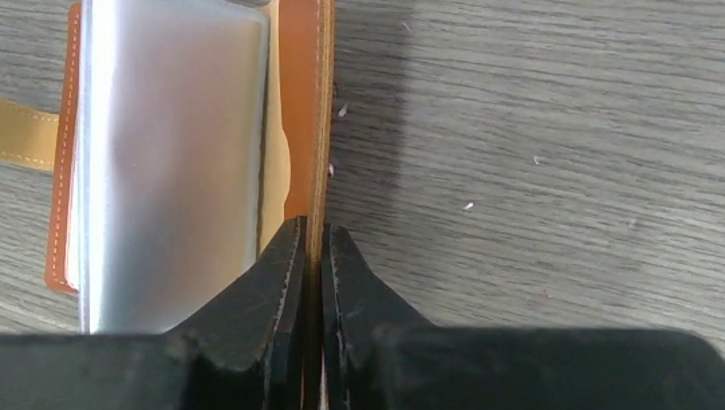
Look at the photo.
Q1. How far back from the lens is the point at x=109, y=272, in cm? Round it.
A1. 13 centimetres

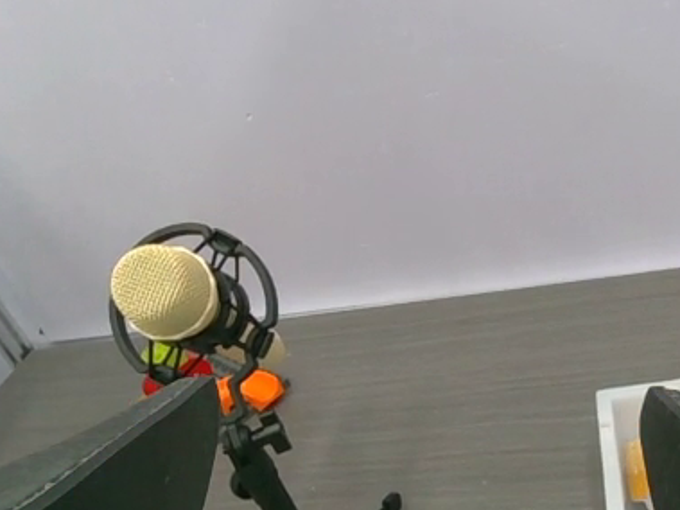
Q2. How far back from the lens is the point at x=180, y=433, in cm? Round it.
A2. 13 centimetres

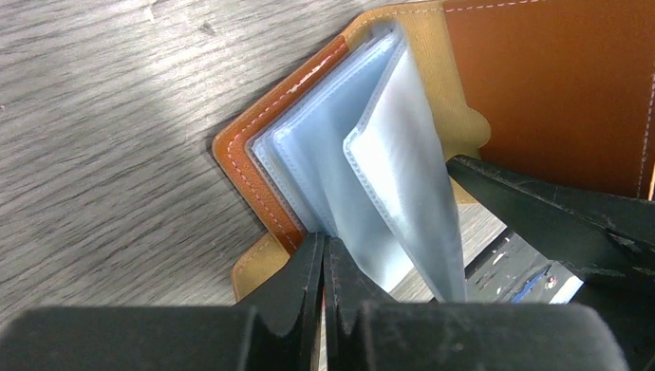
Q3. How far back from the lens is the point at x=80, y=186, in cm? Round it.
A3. 10 centimetres

